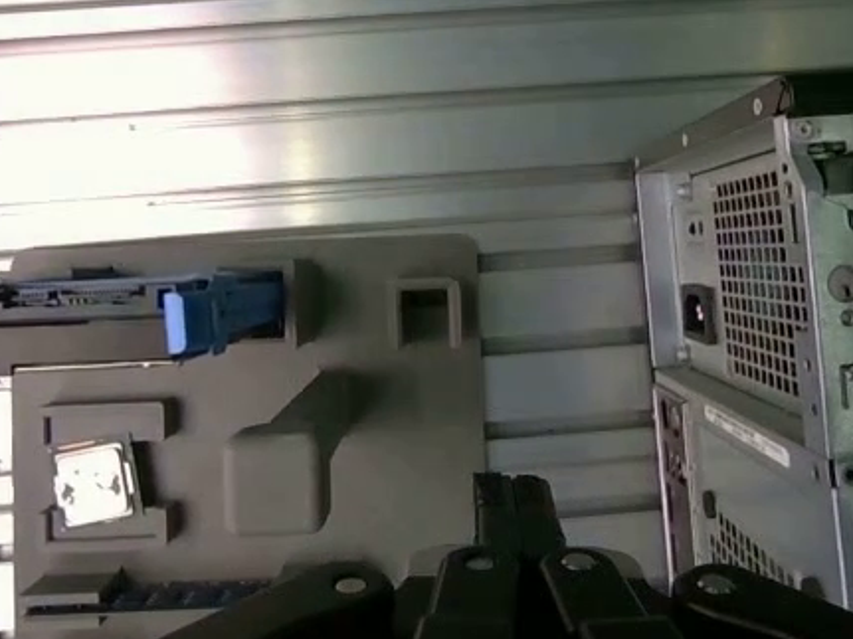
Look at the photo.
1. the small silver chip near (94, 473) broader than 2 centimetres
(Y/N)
Y.
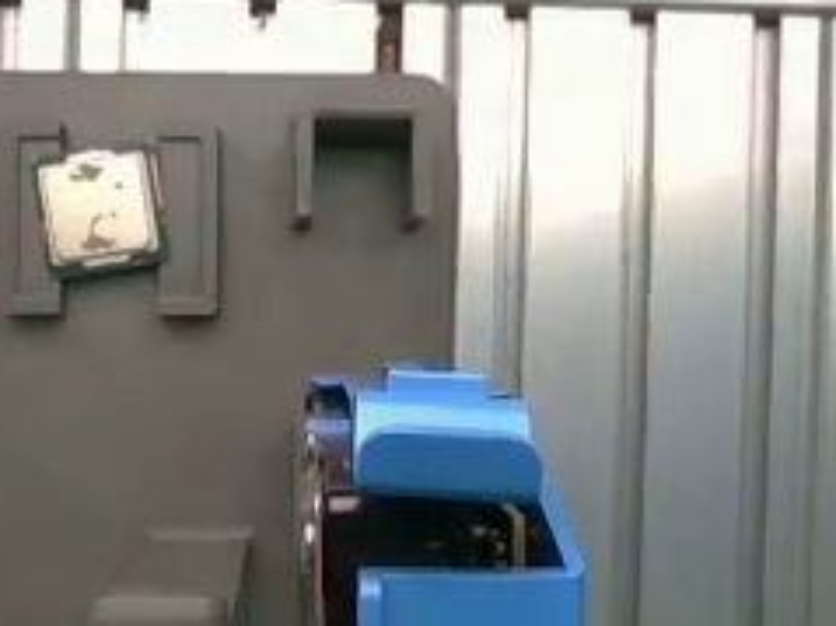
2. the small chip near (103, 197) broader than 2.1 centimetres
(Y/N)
Y.
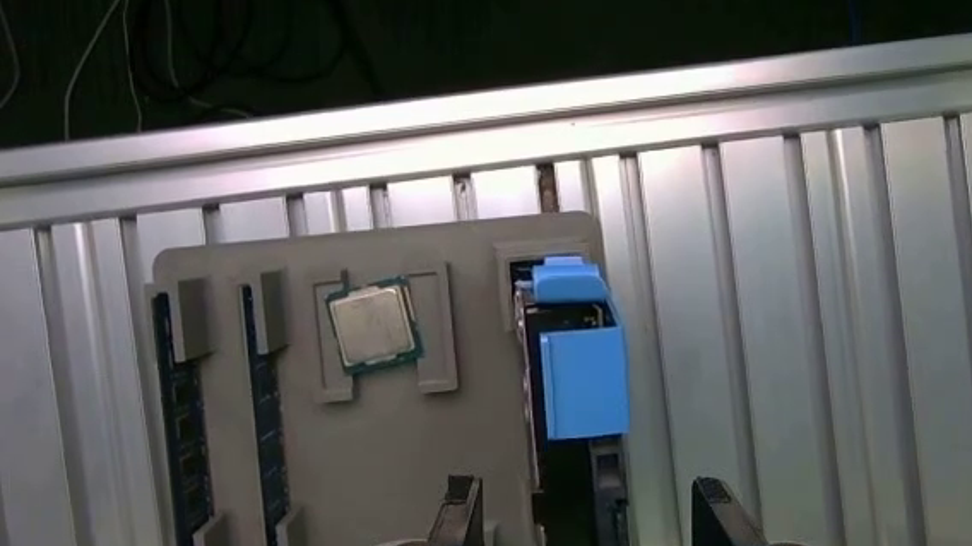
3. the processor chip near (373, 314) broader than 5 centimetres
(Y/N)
N.
